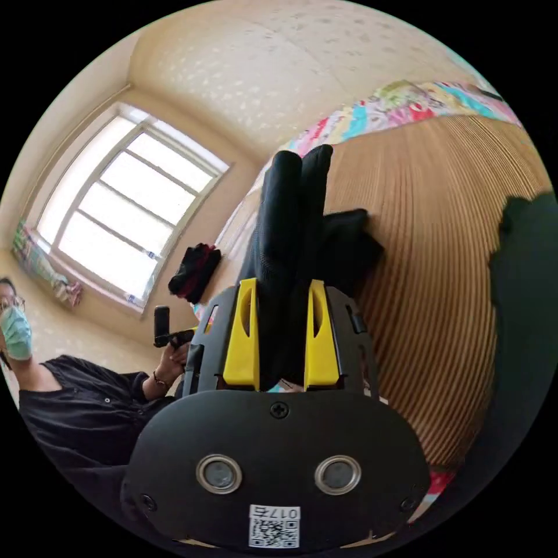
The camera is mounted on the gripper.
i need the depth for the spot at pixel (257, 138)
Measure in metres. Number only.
1.26
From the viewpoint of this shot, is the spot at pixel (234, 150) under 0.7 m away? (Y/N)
N.
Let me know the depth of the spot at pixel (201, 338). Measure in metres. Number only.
0.08
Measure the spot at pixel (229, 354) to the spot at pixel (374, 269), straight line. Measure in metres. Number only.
0.25
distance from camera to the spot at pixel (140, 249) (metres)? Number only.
1.28
